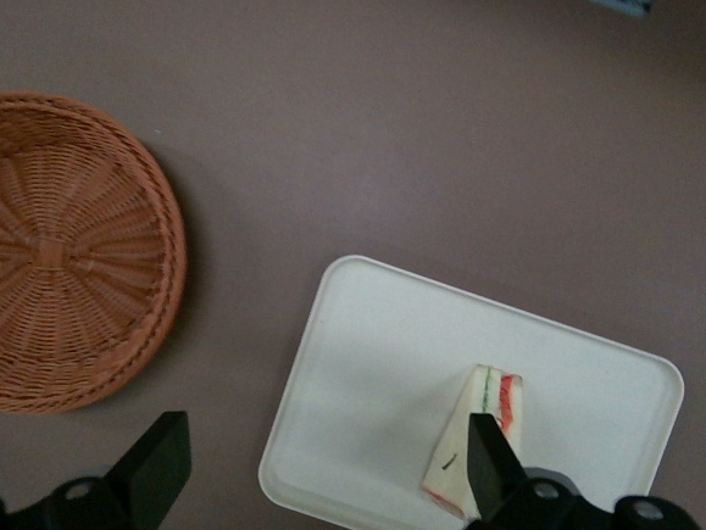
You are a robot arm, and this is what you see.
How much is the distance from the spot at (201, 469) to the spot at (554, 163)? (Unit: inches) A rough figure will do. 19 in
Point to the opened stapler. no opened stapler in view
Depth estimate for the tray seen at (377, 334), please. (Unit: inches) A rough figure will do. 19 in
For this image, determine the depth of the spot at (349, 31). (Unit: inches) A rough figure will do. 19 in
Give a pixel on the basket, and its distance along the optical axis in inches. (60, 249), 19 in
